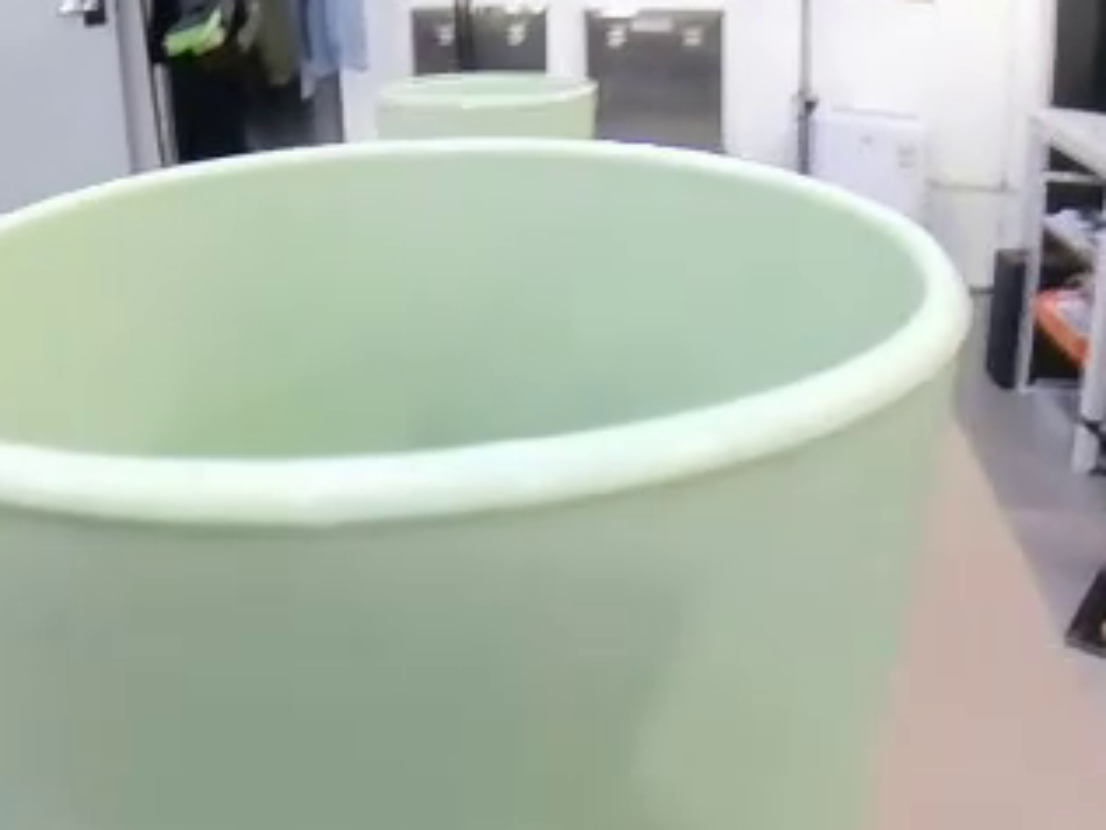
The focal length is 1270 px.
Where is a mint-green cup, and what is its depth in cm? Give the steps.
Position in the image: (463, 103)
Edge pixels: (379, 105), (596, 105)
Size in pixels = 596 - 379 = 217 px
True size ≈ 8.1 cm
Depth = focal length · true size / size in pixels = 1270 · 8.1 / 217 = 47.4 cm
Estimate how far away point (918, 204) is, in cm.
350.2
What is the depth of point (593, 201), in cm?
11.4
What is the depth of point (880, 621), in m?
0.074
